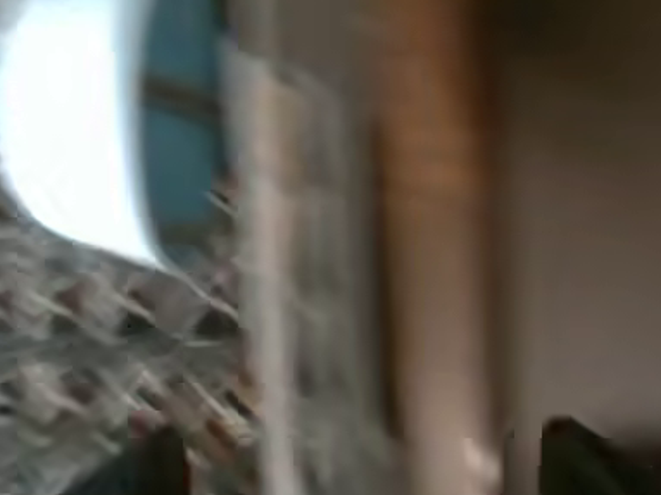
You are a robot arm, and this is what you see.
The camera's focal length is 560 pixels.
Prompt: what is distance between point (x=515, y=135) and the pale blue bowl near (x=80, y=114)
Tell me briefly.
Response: 16.7 cm or so.

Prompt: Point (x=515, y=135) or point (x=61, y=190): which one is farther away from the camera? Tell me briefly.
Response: Farther: point (x=515, y=135)

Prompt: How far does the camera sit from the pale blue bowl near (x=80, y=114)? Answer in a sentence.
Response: The depth is 16.9 cm.

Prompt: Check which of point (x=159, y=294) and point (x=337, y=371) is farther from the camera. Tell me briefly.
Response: Probably point (x=159, y=294).

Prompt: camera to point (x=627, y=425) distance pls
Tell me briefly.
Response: Close to 22.6 cm.

